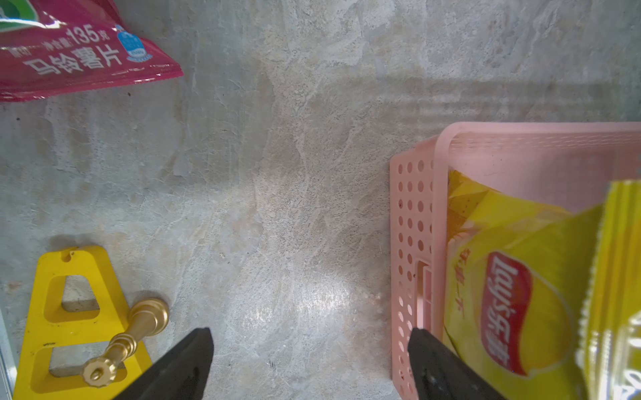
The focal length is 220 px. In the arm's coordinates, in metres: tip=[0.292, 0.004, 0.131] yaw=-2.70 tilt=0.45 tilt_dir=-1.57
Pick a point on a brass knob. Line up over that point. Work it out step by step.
Brass knob: at (148, 318)
Going straight down, the gripper lands at: (285, 257)
Error right in the image ≈ -0.113 m
Error up in the image ≈ -0.037 m
Image right, in the arm's axes = (cos(yaw), sin(yaw)) = (cos(-2.70), sin(-2.70)) = (-0.904, -0.427)
Image up, in the arm's axes = (-sin(yaw), cos(yaw)) = (0.427, -0.904)
Move = error right × image right + error up × image up = -0.113 × (-0.904, -0.427) + (-0.037) × (0.427, -0.904) = (0.086, 0.082) m
Goal = tip + move = (0.292, 0.004) + (0.086, 0.082) = (0.378, 0.086) m
Length of the move = √(0.086² + 0.082²) = 0.119 m
Lined up before moving (within 0.02 m)? 0.119 ≥ 0.02, so no
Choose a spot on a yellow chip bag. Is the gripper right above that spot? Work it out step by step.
Yellow chip bag: at (510, 259)
Going straight down, the gripper lands at: (285, 257)
Error right in the image ≈ 0.096 m
Error up in the image ≈ 0.028 m
Image right, in the arm's axes = (cos(yaw), sin(yaw)) = (cos(-2.70), sin(-2.70)) = (-0.904, -0.427)
Image up, in the arm's axes = (-sin(yaw), cos(yaw)) = (0.427, -0.904)
Move = error right × image right + error up × image up = 0.096 × (-0.904, -0.427) + 0.028 × (0.427, -0.904) = (-0.075, -0.066) m
Goal = tip + move = (0.292, 0.004) + (-0.075, -0.066) = (0.217, -0.062) m
Length of the move = √((-0.075)² + (-0.066)²) = 0.100 m
Lined up (within 0.02 m)? 0.100 ≥ 0.02, so no
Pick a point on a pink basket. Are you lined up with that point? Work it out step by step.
Pink basket: at (546, 163)
Going straight down, the gripper lands at: (285, 257)
Error right in the image ≈ 0.304 m
Error up in the image ≈ 0.091 m
Image right, in the arm's axes = (cos(yaw), sin(yaw)) = (cos(-2.70), sin(-2.70)) = (-0.904, -0.427)
Image up, in the arm's axes = (-sin(yaw), cos(yaw)) = (0.427, -0.904)
Move = error right × image right + error up × image up = 0.304 × (-0.904, -0.427) + 0.091 × (0.427, -0.904) = (-0.236, -0.212) m
Goal = tip + move = (0.292, 0.004) + (-0.236, -0.212) = (0.056, -0.208) m
Length of the move = √((-0.236)² + (-0.212)²) = 0.317 m
Lined up (within 0.02 m)? 0.317 ≥ 0.02, so no
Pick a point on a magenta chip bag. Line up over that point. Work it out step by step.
Magenta chip bag: at (67, 46)
Going straight down, the gripper lands at: (285, 257)
Error right in the image ≈ -0.125 m
Error up in the image ≈ 0.134 m
Image right, in the arm's axes = (cos(yaw), sin(yaw)) = (cos(-2.70), sin(-2.70)) = (-0.904, -0.427)
Image up, in the arm's axes = (-sin(yaw), cos(yaw)) = (0.427, -0.904)
Move = error right × image right + error up × image up = -0.125 × (-0.904, -0.427) + 0.134 × (0.427, -0.904) = (0.170, -0.068) m
Goal = tip + move = (0.292, 0.004) + (0.170, -0.068) = (0.462, -0.064) m
Length of the move = √(0.170² + (-0.068)²) = 0.183 m
Lined up before moving (within 0.02 m)? 0.183 ≥ 0.02, so no
